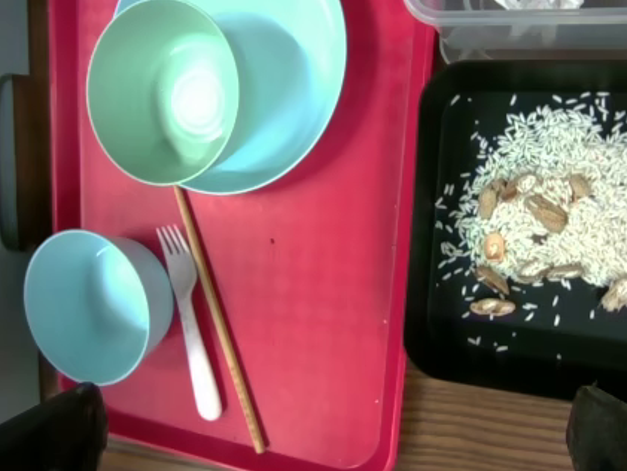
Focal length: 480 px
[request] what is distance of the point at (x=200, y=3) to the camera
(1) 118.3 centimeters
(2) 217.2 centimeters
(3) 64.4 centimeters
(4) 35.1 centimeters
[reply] (4)
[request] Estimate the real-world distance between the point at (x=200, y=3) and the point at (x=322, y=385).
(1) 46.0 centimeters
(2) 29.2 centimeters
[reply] (2)
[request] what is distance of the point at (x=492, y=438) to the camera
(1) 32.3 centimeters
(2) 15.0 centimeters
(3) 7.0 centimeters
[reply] (1)
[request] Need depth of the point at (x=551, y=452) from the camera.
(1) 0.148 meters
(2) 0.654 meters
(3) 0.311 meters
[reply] (3)
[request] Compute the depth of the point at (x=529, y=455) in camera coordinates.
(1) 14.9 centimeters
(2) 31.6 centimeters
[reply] (2)
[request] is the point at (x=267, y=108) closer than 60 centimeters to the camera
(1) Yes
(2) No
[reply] (1)
